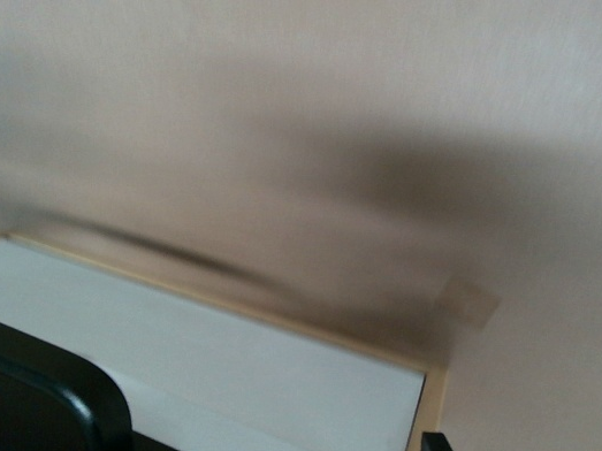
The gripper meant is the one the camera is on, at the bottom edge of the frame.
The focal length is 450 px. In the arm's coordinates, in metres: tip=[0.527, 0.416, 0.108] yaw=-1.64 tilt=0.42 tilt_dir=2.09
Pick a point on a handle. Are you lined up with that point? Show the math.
Handle: pixel (44, 414)
Going straight down, the gripper lands at: (368, 318)
Offset right in the picture ≈ -0.061 m
Offset up in the picture ≈ 0.028 m (measured in the arm's xy plane; from this camera angle, the point appears below the landing spot)
Picture right, in the arm's axes = (cos(yaw), sin(yaw)) = (cos(-1.64), sin(-1.64)) = (-0.069, -0.998)
Picture up, in the arm's axes = (-sin(yaw), cos(yaw)) = (0.998, -0.069)
Move = offset right * picture right + offset up * picture up = -0.061 * (-0.069, -0.998) + 0.028 * (0.998, -0.069) = (0.032, 0.059) m
Goal = tip + move = (0.527, 0.416) + (0.032, 0.059) = (0.559, 0.475) m
Length of the move = sqrt(0.032^2 + 0.059^2) = 0.067 m
Lined up (within 0.02 m)? 0.067 >= 0.02, so no
